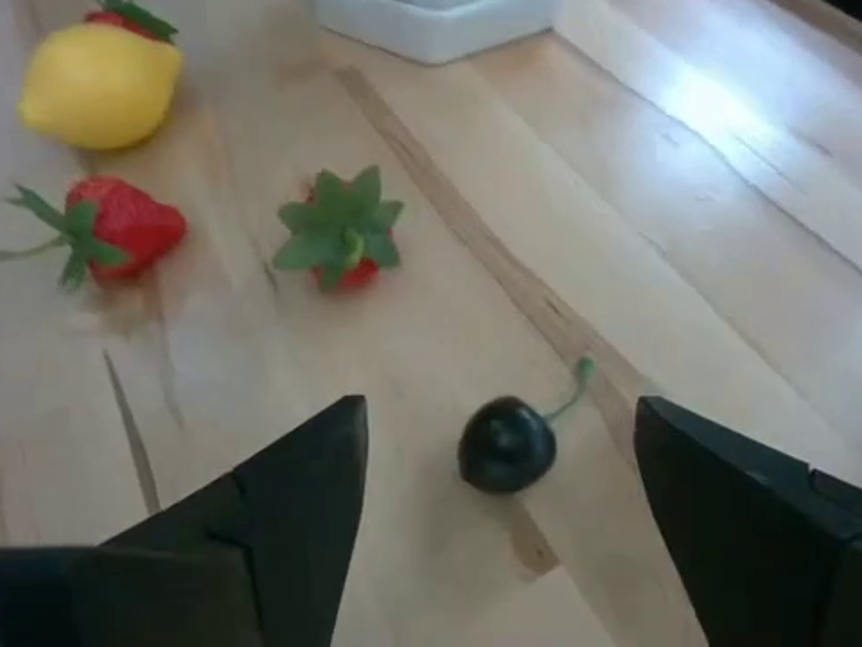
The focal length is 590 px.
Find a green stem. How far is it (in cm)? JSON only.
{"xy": [586, 365], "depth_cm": 18.0}
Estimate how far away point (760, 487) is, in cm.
7.3
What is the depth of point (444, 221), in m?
0.214
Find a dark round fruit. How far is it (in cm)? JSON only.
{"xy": [507, 448], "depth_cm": 14.7}
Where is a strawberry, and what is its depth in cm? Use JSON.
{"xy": [119, 230], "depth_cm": 18.2}
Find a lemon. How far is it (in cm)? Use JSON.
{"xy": [99, 83], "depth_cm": 21.0}
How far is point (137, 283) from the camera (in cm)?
19.9
